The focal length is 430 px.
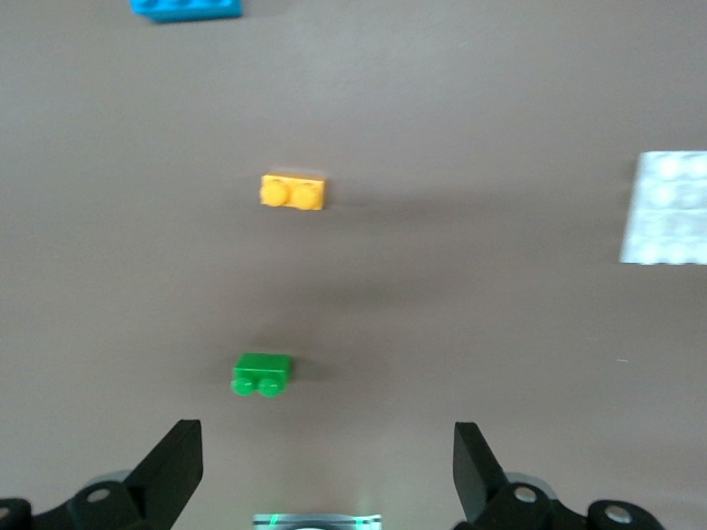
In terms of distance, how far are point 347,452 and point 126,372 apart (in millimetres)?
321

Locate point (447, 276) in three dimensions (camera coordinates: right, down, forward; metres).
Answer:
(0.109, 0.008, 0.515)

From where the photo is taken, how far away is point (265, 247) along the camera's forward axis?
50.9 centimetres

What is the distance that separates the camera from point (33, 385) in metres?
0.58

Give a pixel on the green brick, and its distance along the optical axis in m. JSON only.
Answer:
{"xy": [264, 375], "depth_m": 0.524}

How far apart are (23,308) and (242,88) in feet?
1.31

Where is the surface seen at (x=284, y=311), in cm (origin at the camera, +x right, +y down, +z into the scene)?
(-9.0, 5.3, 53.5)

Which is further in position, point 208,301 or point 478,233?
point 208,301

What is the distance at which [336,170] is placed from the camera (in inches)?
18.80

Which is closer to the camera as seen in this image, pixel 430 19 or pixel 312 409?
pixel 430 19

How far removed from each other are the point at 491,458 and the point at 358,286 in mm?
400

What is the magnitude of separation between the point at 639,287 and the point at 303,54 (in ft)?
1.55

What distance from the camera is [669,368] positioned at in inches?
21.60

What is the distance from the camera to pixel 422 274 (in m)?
0.52

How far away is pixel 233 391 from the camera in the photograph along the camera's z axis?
0.58m

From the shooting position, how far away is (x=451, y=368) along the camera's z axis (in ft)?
1.82

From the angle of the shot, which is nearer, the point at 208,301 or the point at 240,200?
the point at 240,200

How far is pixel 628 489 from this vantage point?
0.61 metres
